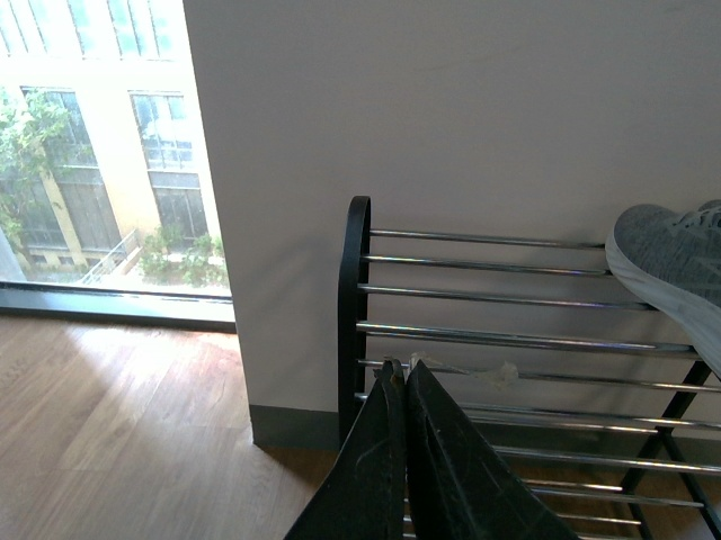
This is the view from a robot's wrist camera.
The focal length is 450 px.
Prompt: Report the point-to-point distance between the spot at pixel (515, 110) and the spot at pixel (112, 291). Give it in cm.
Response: From the spot at pixel (515, 110) to the spot at pixel (112, 291) it is 111.2 cm.

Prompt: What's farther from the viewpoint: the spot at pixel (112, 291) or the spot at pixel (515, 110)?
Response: As for the spot at pixel (112, 291) and the spot at pixel (515, 110), the farther away is the spot at pixel (112, 291).

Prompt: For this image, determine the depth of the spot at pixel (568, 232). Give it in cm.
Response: The spot at pixel (568, 232) appears at a camera distance of 53.3 cm.

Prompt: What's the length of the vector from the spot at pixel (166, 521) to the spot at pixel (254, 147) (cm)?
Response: Measured in 3D, the distance from the spot at pixel (166, 521) to the spot at pixel (254, 147) is 60.0 cm.

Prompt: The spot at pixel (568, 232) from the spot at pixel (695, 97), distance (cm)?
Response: Taking depth into account, the spot at pixel (568, 232) and the spot at pixel (695, 97) are 17.8 cm apart.

